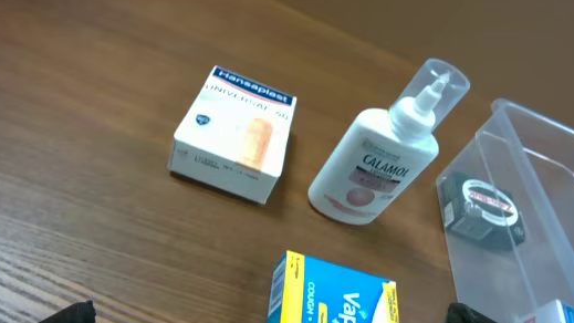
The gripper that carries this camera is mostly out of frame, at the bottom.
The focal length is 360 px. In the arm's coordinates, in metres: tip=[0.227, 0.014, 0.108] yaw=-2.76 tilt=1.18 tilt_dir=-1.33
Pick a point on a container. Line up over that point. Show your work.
Container: pixel (544, 261)
Going straight down, the gripper lands: below the picture
Error right in the picture ≈ 0.194 m
Error up in the picture ≈ 0.077 m
Picture right, in the arm's axes = (cos(yaw), sin(yaw)) = (cos(-2.76), sin(-2.76)) = (-0.928, -0.372)
Picture up, in the arm's axes = (-sin(yaw), cos(yaw)) = (0.372, -0.928)
Move = error right × picture right + error up × picture up = 0.194 × (-0.928, -0.372) + 0.077 × (0.372, -0.928) = (-0.151, -0.144) m
Goal = tip + move = (0.227, 0.014) + (-0.151, -0.144) = (0.076, -0.130) m
Distance to move = √((-0.151)² + (-0.144)²) = 0.209 m
Lined up already (within 0.02 m)? 0.209 ≥ 0.02, so no
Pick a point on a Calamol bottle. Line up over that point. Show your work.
Calamol bottle: pixel (385, 153)
Going straight down, the gripper lands: below the picture
Error right in the picture ≈ 0.094 m
Error up in the picture ≈ 0.141 m
Picture right, in the arm's axes = (cos(yaw), sin(yaw)) = (cos(-2.76), sin(-2.76)) = (-0.928, -0.372)
Picture up, in the arm's axes = (-sin(yaw), cos(yaw)) = (0.372, -0.928)
Move = error right × picture right + error up × picture up = 0.094 × (-0.928, -0.372) + 0.141 × (0.372, -0.928) = (-0.035, -0.166) m
Goal = tip + move = (0.227, 0.014) + (-0.035, -0.166) = (0.192, -0.152) m
Distance to move = √((-0.035)² + (-0.166)²) = 0.170 m
Lined up already (within 0.02 m)? 0.170 ≥ 0.02, so no
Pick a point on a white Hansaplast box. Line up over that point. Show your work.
White Hansaplast box: pixel (230, 139)
Going straight down, the gripper lands: below the picture
Error right in the picture ≈ -0.003 m
Error up in the picture ≈ 0.164 m
Picture right, in the arm's axes = (cos(yaw), sin(yaw)) = (cos(-2.76), sin(-2.76)) = (-0.928, -0.372)
Picture up, in the arm's axes = (-sin(yaw), cos(yaw)) = (0.372, -0.928)
Move = error right × picture right + error up × picture up = -0.003 × (-0.928, -0.372) + 0.164 × (0.372, -0.928) = (0.064, -0.151) m
Goal = tip + move = (0.227, 0.014) + (0.064, -0.151) = (0.291, -0.137) m
Distance to move = √(0.064² + (-0.151)²) = 0.164 m
Lined up already (within 0.02 m)? 0.164 ≥ 0.02, so no
